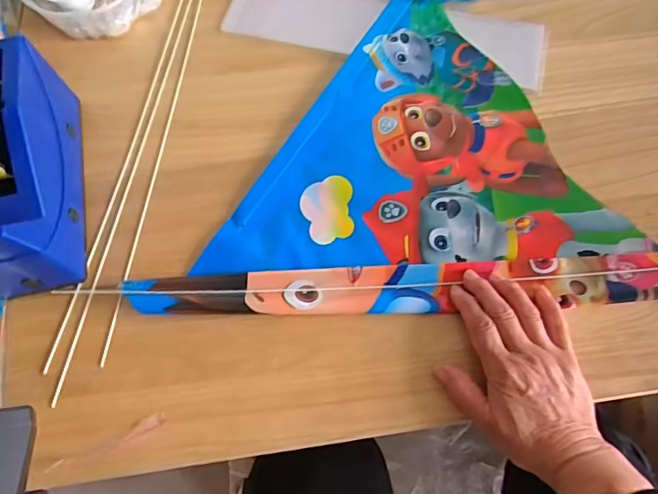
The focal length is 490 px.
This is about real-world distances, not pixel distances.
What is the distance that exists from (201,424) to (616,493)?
300 mm

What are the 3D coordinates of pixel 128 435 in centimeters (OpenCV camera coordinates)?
(-15.4, 14.5, 39.3)

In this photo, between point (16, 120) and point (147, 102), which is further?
point (147, 102)

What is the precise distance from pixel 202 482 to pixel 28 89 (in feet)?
2.217

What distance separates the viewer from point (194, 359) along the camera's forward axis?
1.356 feet

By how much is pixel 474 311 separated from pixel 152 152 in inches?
13.35

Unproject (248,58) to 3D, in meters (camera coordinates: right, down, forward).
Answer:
(-0.088, -0.208, 0.534)

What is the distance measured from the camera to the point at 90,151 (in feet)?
1.596

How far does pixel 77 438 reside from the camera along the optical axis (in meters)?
0.391

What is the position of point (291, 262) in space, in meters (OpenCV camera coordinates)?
(-0.032, 0.013, 0.442)

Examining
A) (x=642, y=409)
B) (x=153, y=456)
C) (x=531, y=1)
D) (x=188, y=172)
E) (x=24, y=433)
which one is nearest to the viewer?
(x=24, y=433)

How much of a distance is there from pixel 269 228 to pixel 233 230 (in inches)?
1.29

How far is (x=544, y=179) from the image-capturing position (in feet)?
1.532

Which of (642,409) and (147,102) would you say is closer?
(147,102)

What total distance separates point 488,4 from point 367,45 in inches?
6.28

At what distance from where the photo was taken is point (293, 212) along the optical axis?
460 mm

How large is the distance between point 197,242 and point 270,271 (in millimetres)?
77

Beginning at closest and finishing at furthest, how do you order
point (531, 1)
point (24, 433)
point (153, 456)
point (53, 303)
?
point (24, 433)
point (153, 456)
point (53, 303)
point (531, 1)

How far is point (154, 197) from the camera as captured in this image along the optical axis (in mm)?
473

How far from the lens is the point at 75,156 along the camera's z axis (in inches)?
18.36

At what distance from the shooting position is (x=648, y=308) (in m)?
0.409

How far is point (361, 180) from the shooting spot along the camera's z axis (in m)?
0.469

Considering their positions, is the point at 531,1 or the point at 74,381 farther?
the point at 531,1
